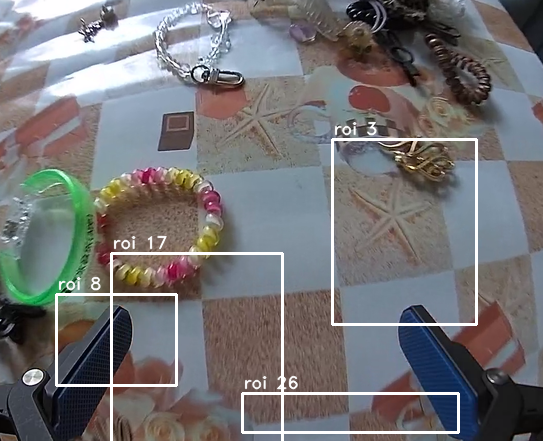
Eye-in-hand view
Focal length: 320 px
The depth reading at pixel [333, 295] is 14.8 cm.
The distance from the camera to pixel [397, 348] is 14.0 cm.
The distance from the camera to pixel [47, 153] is 17.0 cm.
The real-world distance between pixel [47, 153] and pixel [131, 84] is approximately 7.4 cm.
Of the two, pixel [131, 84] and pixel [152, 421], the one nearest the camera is pixel [152, 421].
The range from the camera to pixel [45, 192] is 16.2 cm.
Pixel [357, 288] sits 14.8 cm from the camera.
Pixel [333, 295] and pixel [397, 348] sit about 4.4 cm from each other.
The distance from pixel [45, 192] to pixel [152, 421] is 14.9 cm.
